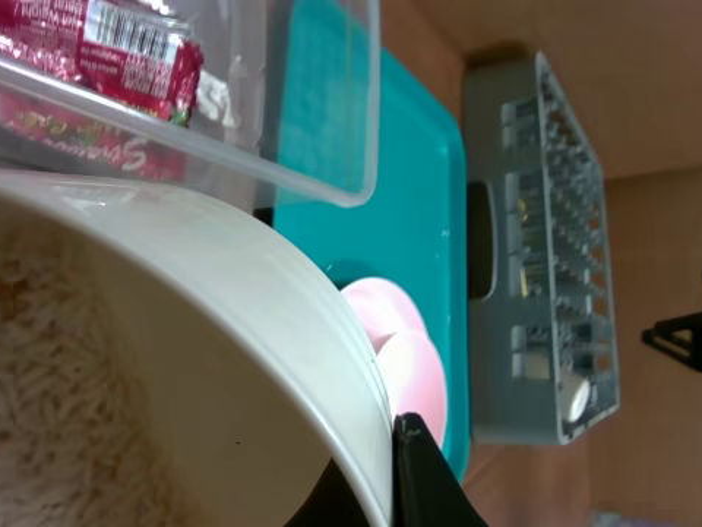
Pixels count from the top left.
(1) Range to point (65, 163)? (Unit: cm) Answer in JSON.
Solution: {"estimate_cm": 19.5}
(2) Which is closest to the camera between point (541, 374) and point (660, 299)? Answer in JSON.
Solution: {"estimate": "point (541, 374)"}
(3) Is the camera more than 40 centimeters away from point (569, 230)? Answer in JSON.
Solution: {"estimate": true}
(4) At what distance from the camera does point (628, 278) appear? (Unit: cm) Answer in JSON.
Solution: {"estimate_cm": 108.0}
